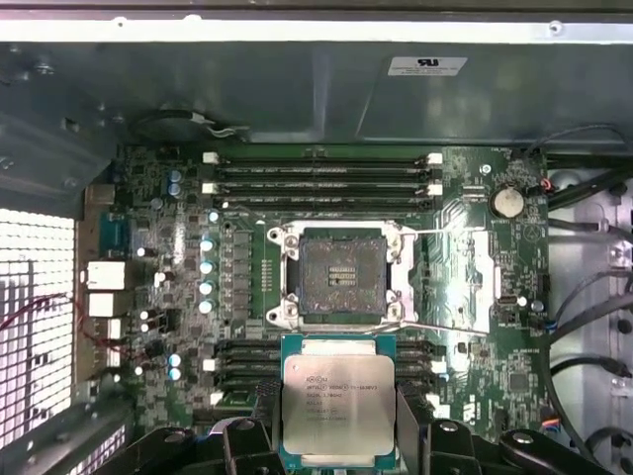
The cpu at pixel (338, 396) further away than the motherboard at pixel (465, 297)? no
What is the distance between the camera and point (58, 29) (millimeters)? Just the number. 124
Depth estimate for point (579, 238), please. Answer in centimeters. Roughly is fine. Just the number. 28
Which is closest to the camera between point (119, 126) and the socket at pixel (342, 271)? point (119, 126)
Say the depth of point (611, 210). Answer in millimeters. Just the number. 286
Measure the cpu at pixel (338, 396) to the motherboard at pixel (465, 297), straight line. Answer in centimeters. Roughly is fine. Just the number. 15
